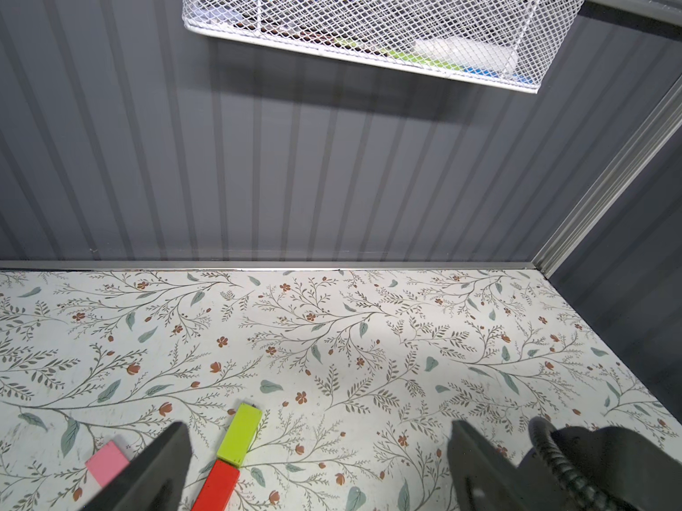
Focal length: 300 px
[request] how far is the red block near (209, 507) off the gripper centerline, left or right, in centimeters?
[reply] Probably 10.9 cm to the left.
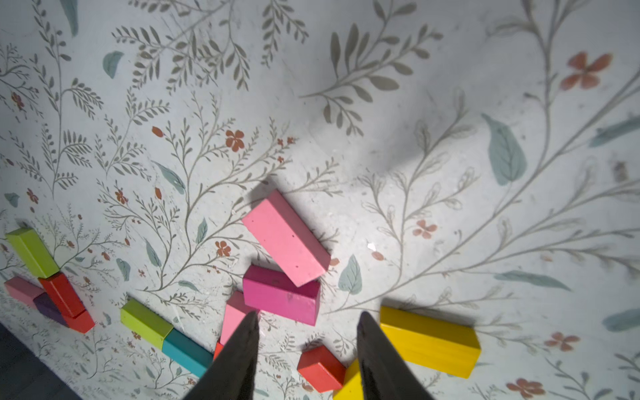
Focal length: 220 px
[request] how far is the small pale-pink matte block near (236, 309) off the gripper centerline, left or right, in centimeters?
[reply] Probably 6.4 cm to the left.
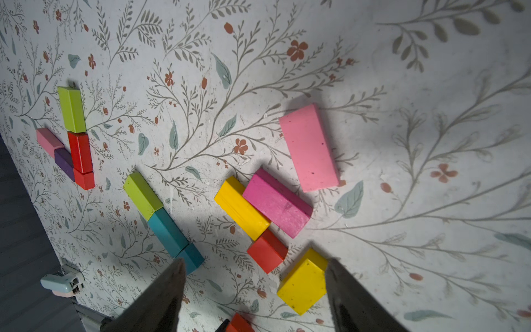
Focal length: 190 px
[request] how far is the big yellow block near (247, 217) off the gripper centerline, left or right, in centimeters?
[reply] Probably 1.1 cm to the left.
